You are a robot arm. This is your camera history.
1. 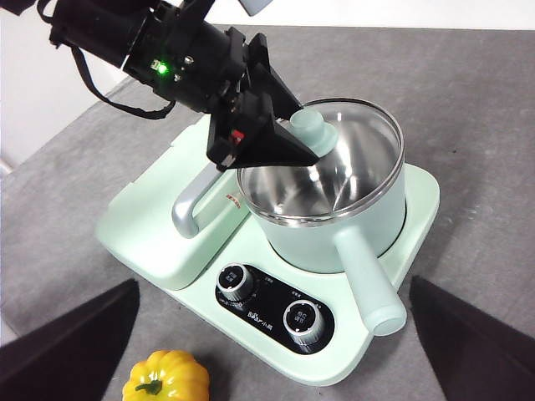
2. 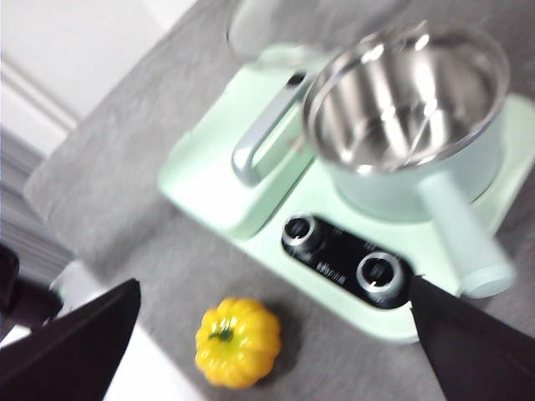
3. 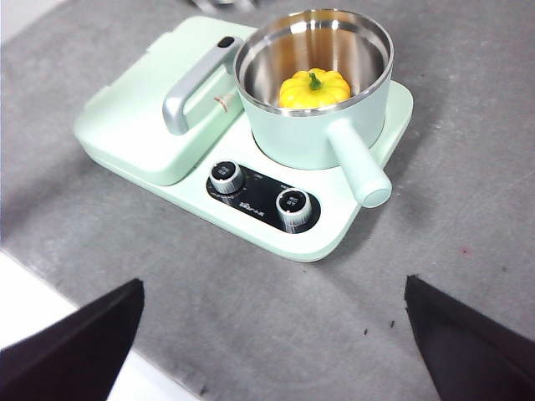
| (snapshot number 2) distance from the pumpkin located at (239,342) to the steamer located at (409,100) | 26.0 cm. |
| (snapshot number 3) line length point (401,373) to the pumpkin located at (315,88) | 27.6 cm. |
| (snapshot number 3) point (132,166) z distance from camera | 41.4 cm. |
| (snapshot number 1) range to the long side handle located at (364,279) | 28.7 cm. |
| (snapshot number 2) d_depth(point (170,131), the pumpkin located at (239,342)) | 31.9 cm. |
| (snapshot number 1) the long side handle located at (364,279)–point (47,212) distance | 61.0 cm. |
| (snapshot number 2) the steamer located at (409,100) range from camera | 31.8 cm. |
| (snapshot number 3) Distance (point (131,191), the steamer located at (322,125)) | 28.5 cm. |
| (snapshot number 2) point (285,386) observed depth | 35.5 cm. |
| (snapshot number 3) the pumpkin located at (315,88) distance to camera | 37.8 cm. |
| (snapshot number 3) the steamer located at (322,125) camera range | 34.6 cm. |
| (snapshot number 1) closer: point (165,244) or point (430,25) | Point (165,244). |
